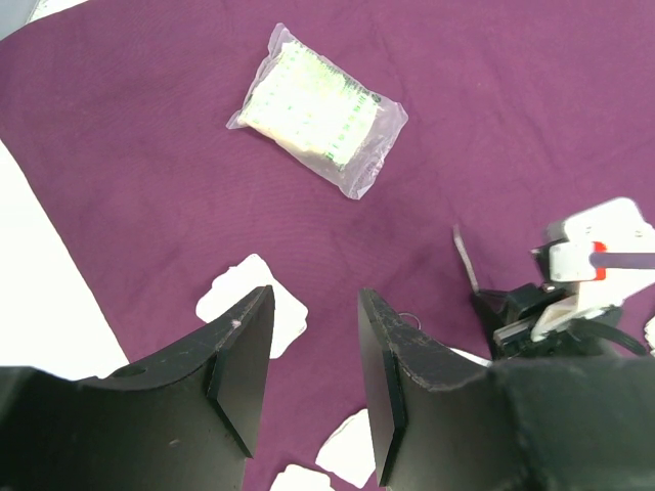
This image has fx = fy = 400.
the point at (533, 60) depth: 0.368m
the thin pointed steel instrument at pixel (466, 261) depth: 0.363m
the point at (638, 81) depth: 0.390m
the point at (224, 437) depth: 0.085m
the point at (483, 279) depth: 0.368m
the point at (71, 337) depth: 0.306m
